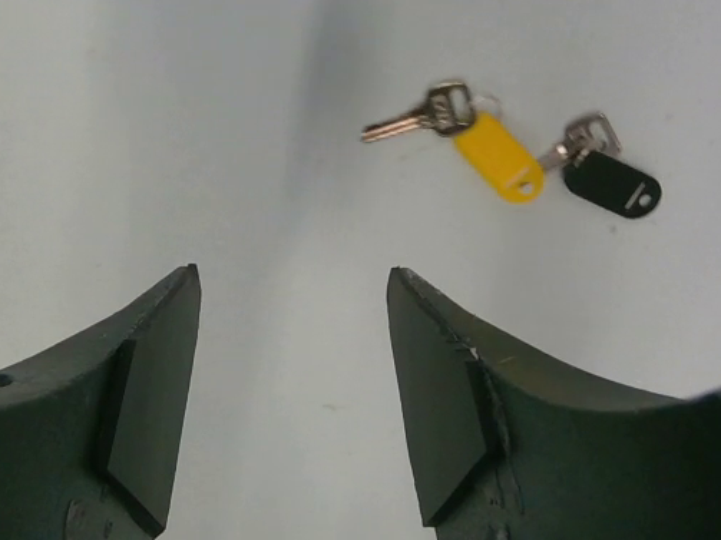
hey, in this photo is the yellow key at (x=486, y=145) on the left or right side of the black key at (x=608, y=182)?

left

Is the yellow key at (x=486, y=145) wider than 1 centimeter in width?

yes

Is the black key at (x=608, y=182) over 1 centimeter wide?

yes

